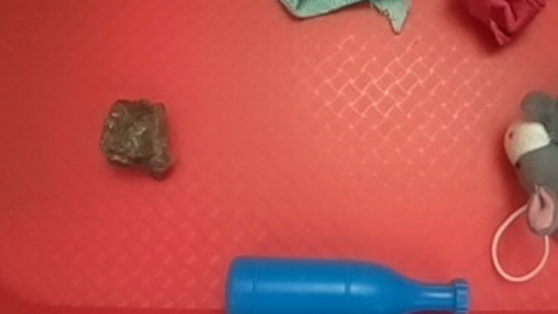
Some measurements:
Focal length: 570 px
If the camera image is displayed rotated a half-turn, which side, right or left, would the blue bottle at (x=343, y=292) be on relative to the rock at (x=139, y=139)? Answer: Left.
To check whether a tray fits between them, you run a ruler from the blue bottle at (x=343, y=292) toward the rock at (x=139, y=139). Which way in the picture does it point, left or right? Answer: Left.
